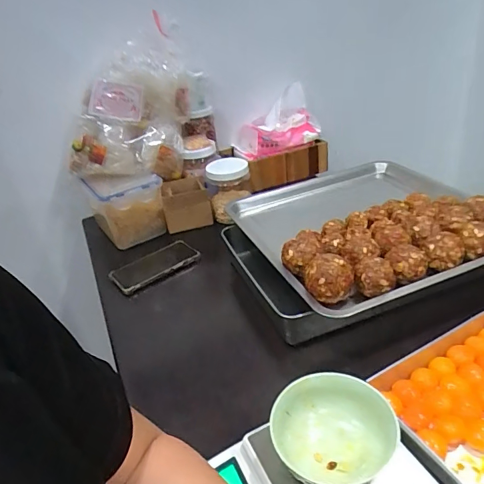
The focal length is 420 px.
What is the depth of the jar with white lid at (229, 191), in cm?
91.6
